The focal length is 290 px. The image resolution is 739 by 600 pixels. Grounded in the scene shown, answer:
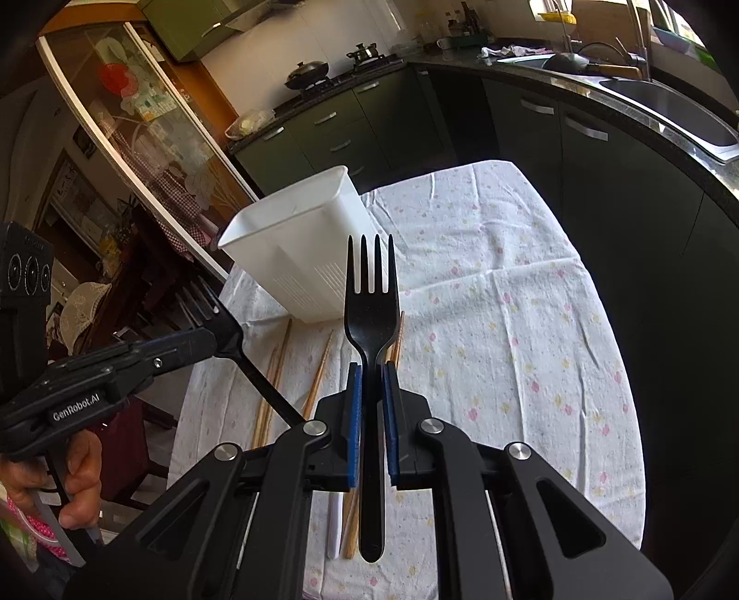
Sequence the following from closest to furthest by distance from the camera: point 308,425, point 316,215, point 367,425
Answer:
point 308,425, point 367,425, point 316,215

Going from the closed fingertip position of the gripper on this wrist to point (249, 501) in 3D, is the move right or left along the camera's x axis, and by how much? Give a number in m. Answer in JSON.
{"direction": "left", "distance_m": 0.034}

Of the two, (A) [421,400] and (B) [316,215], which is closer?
(A) [421,400]

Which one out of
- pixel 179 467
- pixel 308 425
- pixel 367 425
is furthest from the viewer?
pixel 179 467

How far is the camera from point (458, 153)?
144.6 cm

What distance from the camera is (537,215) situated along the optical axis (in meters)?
0.311

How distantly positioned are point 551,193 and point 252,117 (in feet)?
5.816

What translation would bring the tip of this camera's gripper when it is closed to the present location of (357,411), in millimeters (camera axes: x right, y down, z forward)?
(-4, -1, -40)

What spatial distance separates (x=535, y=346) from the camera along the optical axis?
229 mm

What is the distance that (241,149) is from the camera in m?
1.532

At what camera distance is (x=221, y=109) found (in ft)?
5.158

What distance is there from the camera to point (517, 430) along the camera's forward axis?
19.7 cm

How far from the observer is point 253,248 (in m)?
0.251

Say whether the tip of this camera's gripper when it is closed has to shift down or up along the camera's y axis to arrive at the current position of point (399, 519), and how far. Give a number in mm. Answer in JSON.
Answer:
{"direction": "down", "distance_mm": 146}

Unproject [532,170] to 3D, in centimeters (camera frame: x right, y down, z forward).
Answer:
(52.9, -43.2, 72.4)

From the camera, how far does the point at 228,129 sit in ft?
4.856

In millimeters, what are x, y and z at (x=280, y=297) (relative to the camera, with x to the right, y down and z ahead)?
(-102, -9, 322)

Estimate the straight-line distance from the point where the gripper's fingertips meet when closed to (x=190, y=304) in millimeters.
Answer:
118

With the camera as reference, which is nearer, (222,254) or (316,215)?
(316,215)

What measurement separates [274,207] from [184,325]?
226.0 centimetres

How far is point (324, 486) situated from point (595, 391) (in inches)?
9.37

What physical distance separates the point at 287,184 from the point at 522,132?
1.573 m

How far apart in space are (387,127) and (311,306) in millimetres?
1719

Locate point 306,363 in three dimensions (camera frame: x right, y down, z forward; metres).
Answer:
(-0.072, 0.070, 0.330)

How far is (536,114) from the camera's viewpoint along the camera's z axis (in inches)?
20.68

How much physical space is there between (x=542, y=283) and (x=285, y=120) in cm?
178.5

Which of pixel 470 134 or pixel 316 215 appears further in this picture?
pixel 470 134
